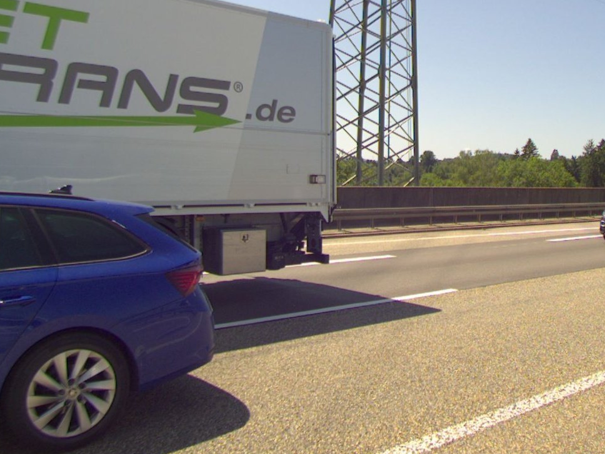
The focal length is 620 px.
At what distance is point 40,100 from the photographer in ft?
21.2

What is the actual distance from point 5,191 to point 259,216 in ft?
16.1

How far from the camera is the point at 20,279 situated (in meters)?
3.59

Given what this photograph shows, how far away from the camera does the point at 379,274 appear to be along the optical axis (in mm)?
10521

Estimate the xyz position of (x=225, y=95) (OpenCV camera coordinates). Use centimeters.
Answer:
(-92, -153, 758)

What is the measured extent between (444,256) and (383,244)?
110 inches

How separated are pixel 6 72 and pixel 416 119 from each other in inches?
1918

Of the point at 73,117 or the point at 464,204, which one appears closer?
the point at 73,117

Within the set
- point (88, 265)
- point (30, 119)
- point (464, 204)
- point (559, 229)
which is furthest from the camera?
point (464, 204)

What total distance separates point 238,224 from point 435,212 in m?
13.8

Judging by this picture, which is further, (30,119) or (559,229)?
(559,229)

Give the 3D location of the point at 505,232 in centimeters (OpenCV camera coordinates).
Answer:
(655, 18, 1945)

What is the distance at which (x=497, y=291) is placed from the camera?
877 centimetres

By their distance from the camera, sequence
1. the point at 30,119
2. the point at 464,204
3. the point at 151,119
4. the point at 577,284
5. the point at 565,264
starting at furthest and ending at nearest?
the point at 464,204 → the point at 565,264 → the point at 577,284 → the point at 151,119 → the point at 30,119

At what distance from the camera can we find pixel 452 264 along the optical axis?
38.5ft

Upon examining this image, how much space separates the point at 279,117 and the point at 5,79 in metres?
3.12

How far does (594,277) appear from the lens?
997cm

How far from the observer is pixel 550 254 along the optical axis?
13.2 metres

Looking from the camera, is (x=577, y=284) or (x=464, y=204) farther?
(x=464, y=204)

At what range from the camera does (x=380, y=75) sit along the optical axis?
157 ft

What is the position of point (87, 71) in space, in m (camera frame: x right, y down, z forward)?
(-2.22, -1.56, 6.67)

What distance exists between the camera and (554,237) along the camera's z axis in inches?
688

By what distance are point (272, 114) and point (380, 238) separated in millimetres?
10130
